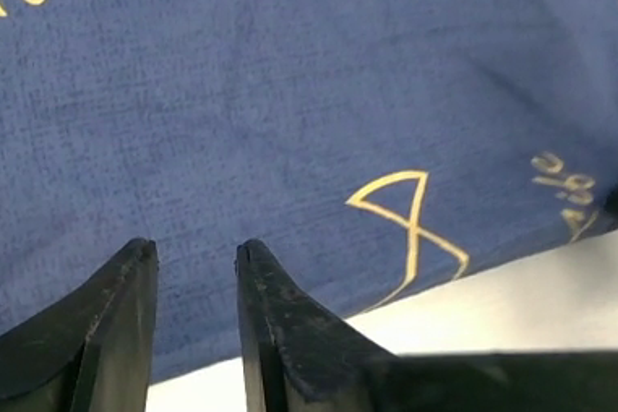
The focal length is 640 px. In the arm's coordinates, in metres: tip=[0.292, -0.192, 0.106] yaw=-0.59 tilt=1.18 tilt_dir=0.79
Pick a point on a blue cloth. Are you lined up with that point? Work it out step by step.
Blue cloth: pixel (234, 26)
Spot straight below the gripper: (101, 284)
Error right in the image ≈ 0.050 m
Error up in the image ≈ 0.108 m
Image right, in the arm's axes = (cos(yaw), sin(yaw)) = (cos(-0.59), sin(-0.59)) = (0.831, -0.556)
Image up, in the arm's axes = (-sin(yaw), cos(yaw)) = (0.556, 0.831)
Move = error right * image right + error up * image up = 0.050 * (0.831, -0.556) + 0.108 * (0.556, 0.831) = (0.102, 0.062) m
Goal = tip + move = (0.292, -0.192) + (0.102, 0.062) = (0.394, -0.130) m
Distance to move = sqrt(0.102^2 + 0.062^2) = 0.119 m
Lined up (within 0.02 m)? 0.119 >= 0.02, so no
